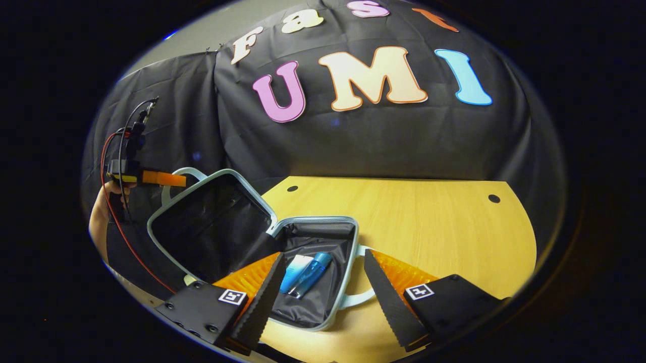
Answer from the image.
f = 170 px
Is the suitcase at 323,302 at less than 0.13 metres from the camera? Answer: No.
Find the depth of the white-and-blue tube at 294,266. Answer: 0.326 metres.
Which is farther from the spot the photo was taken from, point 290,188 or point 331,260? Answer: Point 290,188.
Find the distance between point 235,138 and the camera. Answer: 0.858 metres.
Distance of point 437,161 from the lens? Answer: 0.533 metres.
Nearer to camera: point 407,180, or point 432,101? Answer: Point 432,101.
